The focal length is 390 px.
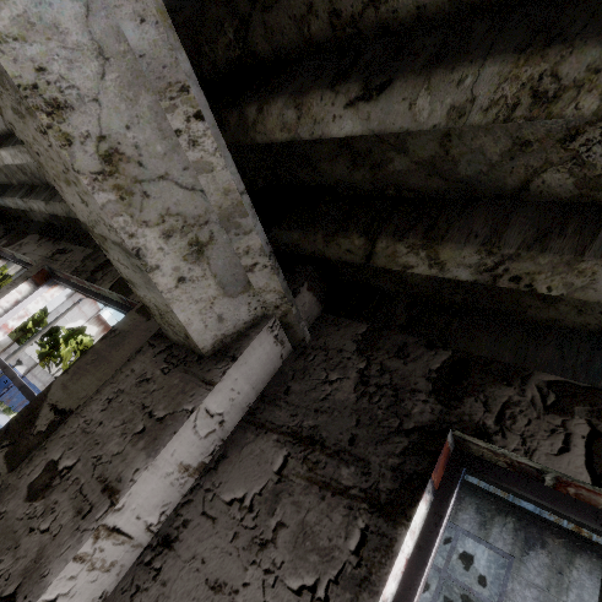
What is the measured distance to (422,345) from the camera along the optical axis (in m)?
1.66

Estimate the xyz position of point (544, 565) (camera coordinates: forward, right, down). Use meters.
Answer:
(9.22, 5.07, 5.51)

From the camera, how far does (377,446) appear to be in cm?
142

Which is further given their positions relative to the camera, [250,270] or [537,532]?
[537,532]

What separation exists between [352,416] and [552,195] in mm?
970

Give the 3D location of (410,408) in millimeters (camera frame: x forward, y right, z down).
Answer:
(1479, 382, 378)

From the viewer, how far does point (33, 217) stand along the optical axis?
4.62 metres

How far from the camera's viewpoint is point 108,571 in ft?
4.27

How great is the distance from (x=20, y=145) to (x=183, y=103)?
2.48 meters

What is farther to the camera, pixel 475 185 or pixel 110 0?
pixel 475 185

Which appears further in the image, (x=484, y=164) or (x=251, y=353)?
(x=251, y=353)

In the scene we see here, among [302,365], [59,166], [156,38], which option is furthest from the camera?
[302,365]

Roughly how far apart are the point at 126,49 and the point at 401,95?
76 cm

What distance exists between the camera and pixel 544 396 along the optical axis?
1.37m

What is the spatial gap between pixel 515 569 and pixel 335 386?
10323 millimetres

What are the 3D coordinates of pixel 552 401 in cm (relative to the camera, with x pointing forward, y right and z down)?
(136, 80, 31)

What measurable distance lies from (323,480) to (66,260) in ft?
10.7

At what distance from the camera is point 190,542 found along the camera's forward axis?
4.49 feet

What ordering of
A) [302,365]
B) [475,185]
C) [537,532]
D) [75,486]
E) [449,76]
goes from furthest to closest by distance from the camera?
1. [537,532]
2. [302,365]
3. [75,486]
4. [475,185]
5. [449,76]

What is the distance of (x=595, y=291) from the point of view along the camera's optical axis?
3.64ft

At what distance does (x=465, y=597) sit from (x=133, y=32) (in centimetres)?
2519

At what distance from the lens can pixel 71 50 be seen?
94 centimetres

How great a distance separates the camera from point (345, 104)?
1.09m
